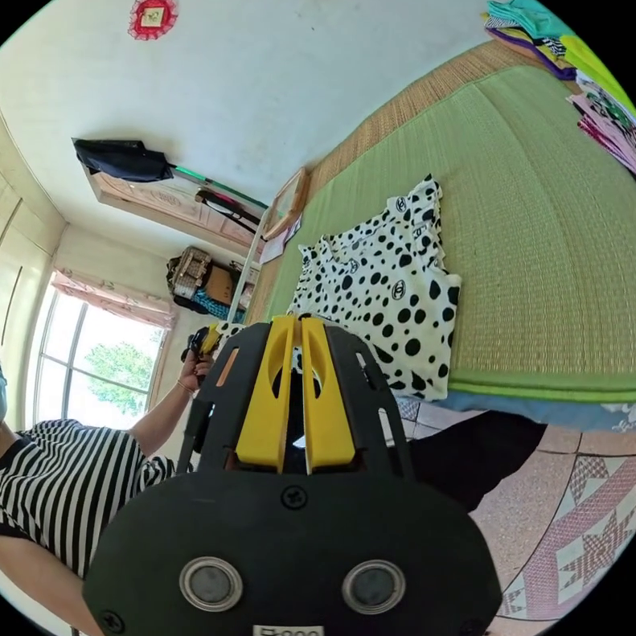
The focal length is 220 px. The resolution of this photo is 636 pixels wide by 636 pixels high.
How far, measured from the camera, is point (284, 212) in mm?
1173

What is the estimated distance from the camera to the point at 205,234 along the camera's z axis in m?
2.23

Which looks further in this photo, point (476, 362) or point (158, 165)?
point (158, 165)

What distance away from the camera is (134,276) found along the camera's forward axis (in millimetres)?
2582

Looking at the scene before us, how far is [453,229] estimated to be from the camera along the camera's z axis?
0.38m

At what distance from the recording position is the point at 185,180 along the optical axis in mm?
1304

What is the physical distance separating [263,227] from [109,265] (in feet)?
9.34

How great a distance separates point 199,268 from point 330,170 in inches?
81.62

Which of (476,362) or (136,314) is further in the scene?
(136,314)

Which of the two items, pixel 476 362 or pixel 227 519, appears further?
pixel 476 362

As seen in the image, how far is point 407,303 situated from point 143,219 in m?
2.77

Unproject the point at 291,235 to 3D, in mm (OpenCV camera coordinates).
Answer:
(-130, -417, 1100)

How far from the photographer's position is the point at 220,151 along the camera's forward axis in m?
1.10

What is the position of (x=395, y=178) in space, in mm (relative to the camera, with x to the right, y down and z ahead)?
(230, -400, 567)

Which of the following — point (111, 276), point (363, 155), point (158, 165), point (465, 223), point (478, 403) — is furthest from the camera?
point (111, 276)

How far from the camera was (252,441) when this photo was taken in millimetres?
60

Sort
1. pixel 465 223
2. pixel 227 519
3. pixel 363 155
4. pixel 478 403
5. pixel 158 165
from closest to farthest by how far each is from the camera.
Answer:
pixel 227 519 → pixel 478 403 → pixel 465 223 → pixel 363 155 → pixel 158 165

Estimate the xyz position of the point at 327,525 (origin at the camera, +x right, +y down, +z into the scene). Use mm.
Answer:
(3, 47, 39)

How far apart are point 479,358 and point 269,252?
122.2 centimetres

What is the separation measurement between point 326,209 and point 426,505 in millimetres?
974

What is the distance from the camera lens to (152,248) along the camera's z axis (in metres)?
2.60

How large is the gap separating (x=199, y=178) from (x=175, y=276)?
1382 millimetres

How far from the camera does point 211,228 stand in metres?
2.17
